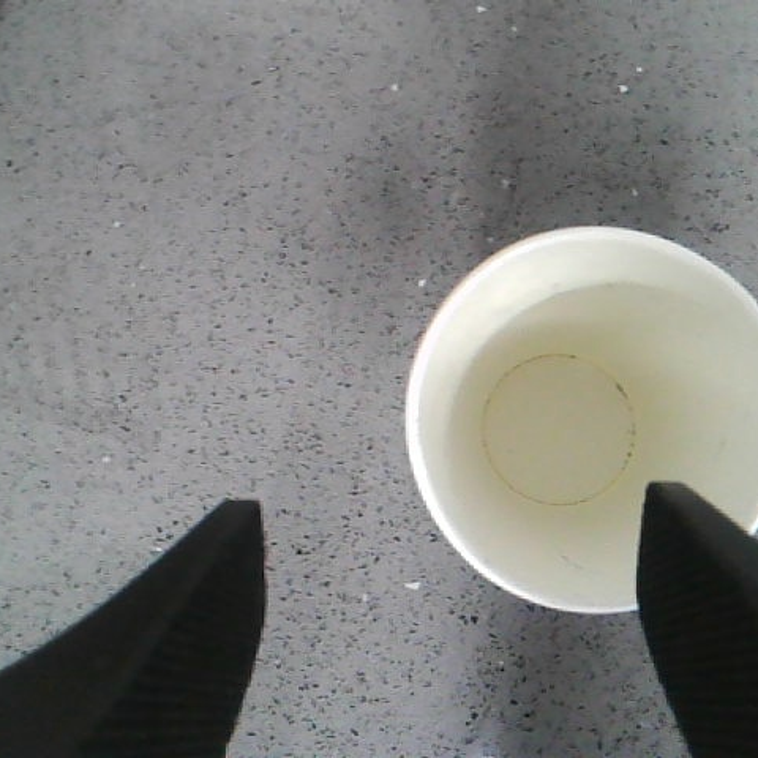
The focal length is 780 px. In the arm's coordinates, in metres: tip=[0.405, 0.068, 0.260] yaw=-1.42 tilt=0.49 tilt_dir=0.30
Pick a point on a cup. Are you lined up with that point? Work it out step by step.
Cup: at (597, 363)
Going straight down, the gripper lands at: (467, 497)
Error right in the image ≈ 0.047 m
Error up in the image ≈ 0.042 m
Image right, in the arm's axes = (cos(yaw), sin(yaw)) = (cos(-1.42), sin(-1.42)) = (0.150, -0.989)
Image up, in the arm's axes = (-sin(yaw), cos(yaw)) = (0.989, 0.150)
Move = error right * image right + error up * image up = 0.047 * (0.150, -0.989) + 0.042 * (0.989, 0.150) = (0.049, -0.040) m
New position = tip + move = (0.405, 0.068) + (0.049, -0.040) = (0.454, 0.028) m
Distance to move = sqrt(0.049^2 + (-0.040)^2) = 0.063 m
Lined up (within 0.02 m)? 0.063 >= 0.02, so no
